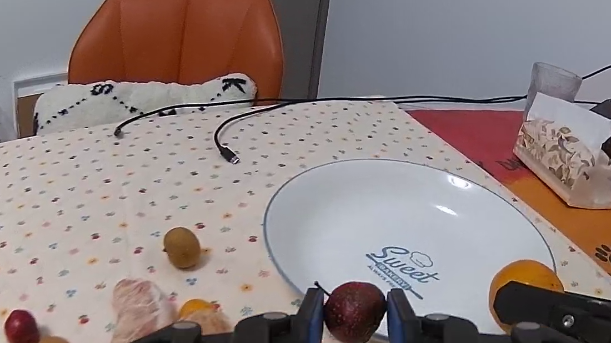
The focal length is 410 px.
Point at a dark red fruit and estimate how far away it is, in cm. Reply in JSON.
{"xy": [354, 309], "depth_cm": 14.3}
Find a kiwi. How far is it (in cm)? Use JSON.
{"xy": [181, 244], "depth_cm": 25.7}
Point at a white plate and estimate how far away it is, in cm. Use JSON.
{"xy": [425, 231], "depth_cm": 33.6}
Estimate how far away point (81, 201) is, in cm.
30.7
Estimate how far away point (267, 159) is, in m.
0.422
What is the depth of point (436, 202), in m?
0.354
